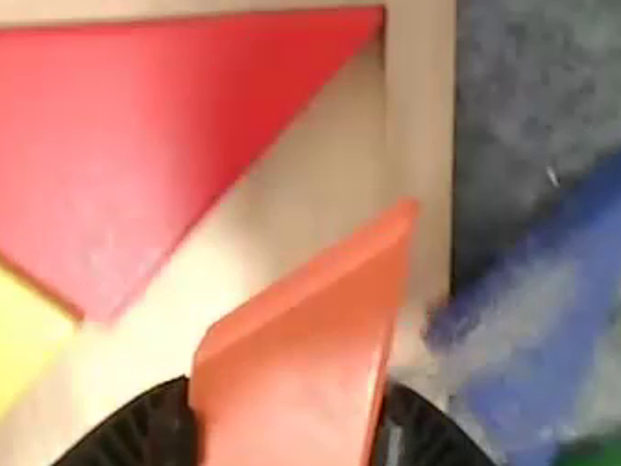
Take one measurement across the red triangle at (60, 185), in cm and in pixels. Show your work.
Real span ≈ 4.7 cm
Edge pixels: (51, 27), (68, 306)
Span in the image = √((68 - 51)² + (306 - 27)²) = 280 px
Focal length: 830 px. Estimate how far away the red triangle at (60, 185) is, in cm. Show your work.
Depth = focal length × real span / span in the image = 830 × 4.7 / 280 = 13.9 cm
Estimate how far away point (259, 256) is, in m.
0.15
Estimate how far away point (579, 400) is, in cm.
16.5
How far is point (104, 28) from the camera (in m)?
0.12
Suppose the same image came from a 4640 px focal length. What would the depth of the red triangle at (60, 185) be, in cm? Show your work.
Depth = focal length × real span / span in the image = 4640 × 4.7 / 280 = 77.9 cm
